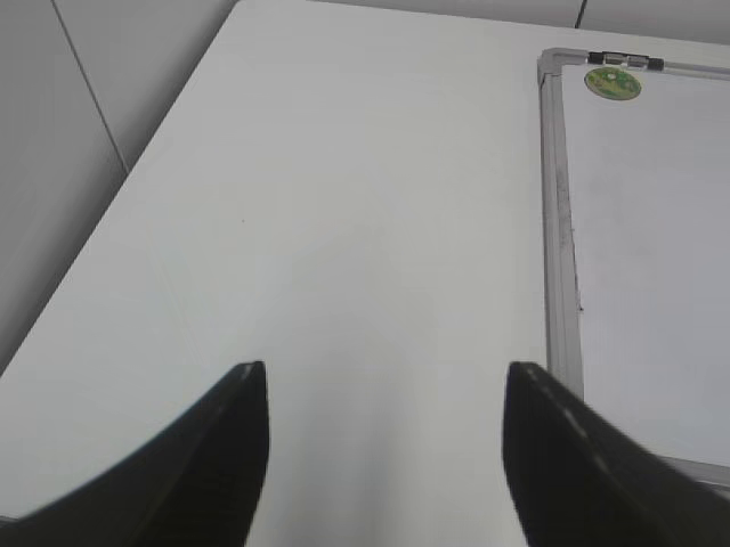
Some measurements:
When the blackboard near (558, 228) and the point at (211, 349) are compared by camera distance, the farther is the blackboard near (558, 228).
The point at (310, 266) lies at roughly 437 millimetres from the camera.
The point at (665, 218) and the blackboard near (558, 228) are 92 millimetres apart.
Of the point at (590, 80) and the point at (674, 512), the more distant from the viewpoint is the point at (590, 80).
Measured from the camera, the closer of the point at (665, 218) and the point at (38, 407) is the point at (38, 407).
The estimated depth of the point at (402, 482) from the camera is 334 millimetres.
The estimated distance from the point at (310, 266) to the point at (402, 482) is 175 millimetres.
